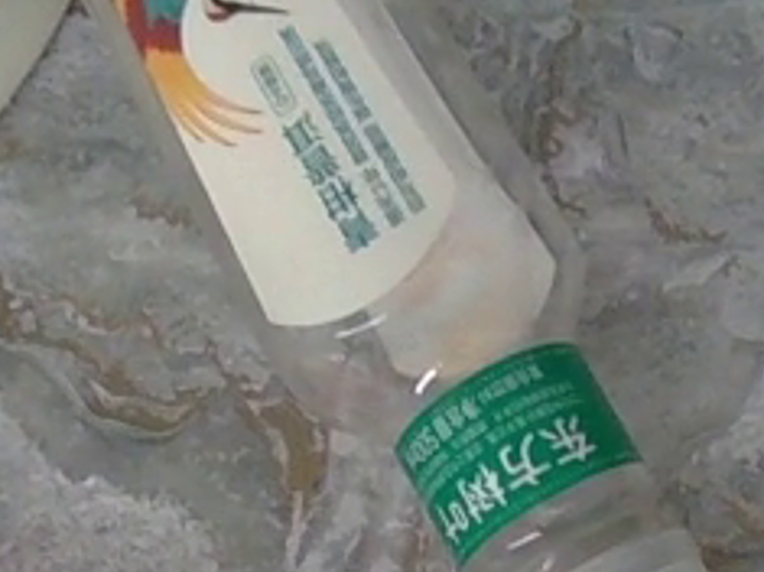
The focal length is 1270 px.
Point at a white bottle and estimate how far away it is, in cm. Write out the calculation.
Location: (404, 258)
Edges: (258, 317), (528, 160)
Size in pixels = √((528 - 258)² + (317 - 160)²) = 312 px
True size ≈ 6.0 cm
Distance = focal length · true size / size in pixels = 1270 · 6.0 / 312 = 24.4 cm
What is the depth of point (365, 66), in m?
0.235
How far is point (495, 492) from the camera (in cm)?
22.7
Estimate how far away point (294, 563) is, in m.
0.294
